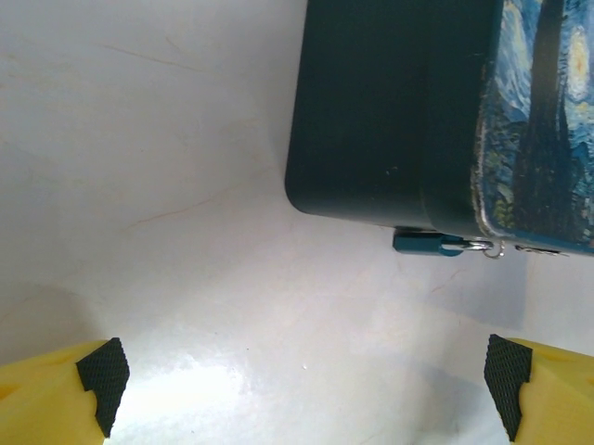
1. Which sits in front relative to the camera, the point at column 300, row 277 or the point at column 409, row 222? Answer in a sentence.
In the depth comparison of the point at column 300, row 277 and the point at column 409, row 222, the closer one is the point at column 409, row 222.
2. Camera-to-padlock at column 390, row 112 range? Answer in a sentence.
The estimated depth of the padlock at column 390, row 112 from the camera is 3.9 inches.
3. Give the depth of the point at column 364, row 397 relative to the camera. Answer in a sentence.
In this image, the depth of the point at column 364, row 397 is roughly 7.1 inches.
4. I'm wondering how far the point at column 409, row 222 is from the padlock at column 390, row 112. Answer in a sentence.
In the real scene, the padlock at column 390, row 112 and the point at column 409, row 222 are separated by 1.2 inches, point to point.
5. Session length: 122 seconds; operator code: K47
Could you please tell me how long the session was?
The session was 122 seconds long.
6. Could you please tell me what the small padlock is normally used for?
Locking things securely
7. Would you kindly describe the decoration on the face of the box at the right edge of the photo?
It has a swirling, painterly design in blues with pale yellow touches, much like a starry night sky.
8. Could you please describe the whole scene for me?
A dark blue-green box with rounded edges and a painted design sits at the upper right on a pale, scuffed surface. A small padlock is beside the box's lower edge. Two yellow gripper fingers with black textured pads reach in from the bottom corners.
